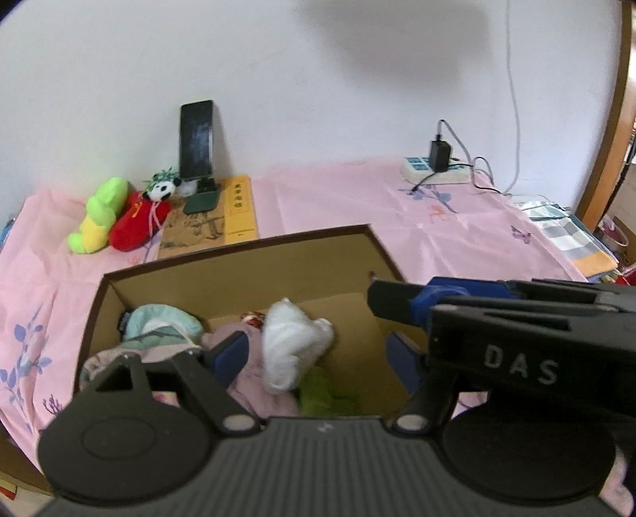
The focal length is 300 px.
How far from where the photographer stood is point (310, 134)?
606 millimetres

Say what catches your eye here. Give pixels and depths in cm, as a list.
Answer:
- book (223, 215): 51.3 cm
- cardboard box (247, 275): 32.4 cm
- white plush (292, 344): 25.4 cm

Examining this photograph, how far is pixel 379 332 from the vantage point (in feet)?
1.134

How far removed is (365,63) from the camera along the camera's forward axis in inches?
20.46

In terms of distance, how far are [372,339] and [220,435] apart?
0.300 m

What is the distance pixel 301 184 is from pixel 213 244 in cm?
24.2

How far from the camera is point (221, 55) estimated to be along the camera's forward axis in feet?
1.441

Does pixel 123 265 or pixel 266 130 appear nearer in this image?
pixel 123 265

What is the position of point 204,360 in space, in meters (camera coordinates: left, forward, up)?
(0.044, 0.097, -0.035)

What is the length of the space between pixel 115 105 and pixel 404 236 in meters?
0.629

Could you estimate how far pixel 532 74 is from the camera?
581mm

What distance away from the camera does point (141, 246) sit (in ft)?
1.567

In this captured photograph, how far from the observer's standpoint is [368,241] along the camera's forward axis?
0.330 metres

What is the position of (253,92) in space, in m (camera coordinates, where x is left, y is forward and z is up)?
(0.146, 0.511, 0.343)

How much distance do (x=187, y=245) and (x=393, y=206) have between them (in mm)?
376

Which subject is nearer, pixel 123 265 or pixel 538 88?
pixel 123 265

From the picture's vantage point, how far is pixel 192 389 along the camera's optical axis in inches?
2.79

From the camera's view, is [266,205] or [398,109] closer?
[266,205]
